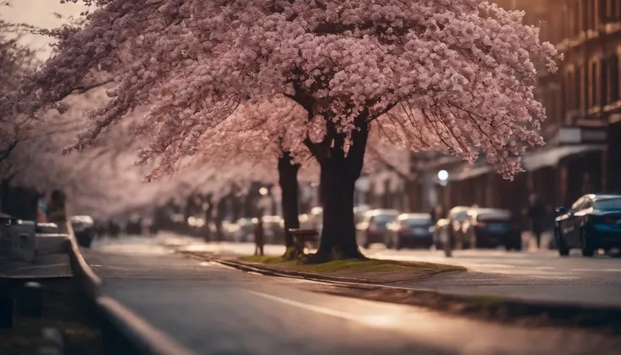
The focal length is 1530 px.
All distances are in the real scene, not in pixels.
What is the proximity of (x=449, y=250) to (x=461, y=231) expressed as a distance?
13983 millimetres

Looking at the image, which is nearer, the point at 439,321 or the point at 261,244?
the point at 439,321

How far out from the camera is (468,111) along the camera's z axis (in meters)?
34.6

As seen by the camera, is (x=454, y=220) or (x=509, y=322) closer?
(x=509, y=322)

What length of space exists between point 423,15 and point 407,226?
27769mm

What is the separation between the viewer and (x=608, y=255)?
1743 inches

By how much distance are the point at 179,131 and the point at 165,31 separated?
2233mm

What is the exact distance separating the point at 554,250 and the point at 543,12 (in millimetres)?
19199

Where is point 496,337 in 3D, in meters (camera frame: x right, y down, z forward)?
(1.70, 1.46, 14.00)

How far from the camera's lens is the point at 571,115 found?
66.3 meters

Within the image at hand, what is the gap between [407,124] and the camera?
39.8 m

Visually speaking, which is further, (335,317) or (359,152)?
(359,152)

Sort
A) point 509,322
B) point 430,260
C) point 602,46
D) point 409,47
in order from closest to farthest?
point 509,322 → point 409,47 → point 430,260 → point 602,46

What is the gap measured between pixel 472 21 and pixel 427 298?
52.6 ft

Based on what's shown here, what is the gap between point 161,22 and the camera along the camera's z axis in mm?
34281

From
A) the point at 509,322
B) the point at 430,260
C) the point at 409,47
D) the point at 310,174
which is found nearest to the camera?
the point at 509,322

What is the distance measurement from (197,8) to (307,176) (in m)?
19.1

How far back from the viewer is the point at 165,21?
34.4 m

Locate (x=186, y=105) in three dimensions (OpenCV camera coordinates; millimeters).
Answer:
(-2740, -1579, 33750)

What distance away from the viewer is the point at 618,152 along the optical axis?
5928cm

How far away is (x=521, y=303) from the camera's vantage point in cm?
1511

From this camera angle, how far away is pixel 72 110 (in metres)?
58.7

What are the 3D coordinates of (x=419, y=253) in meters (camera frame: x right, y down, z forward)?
(3.83, 2.66, 53.75)
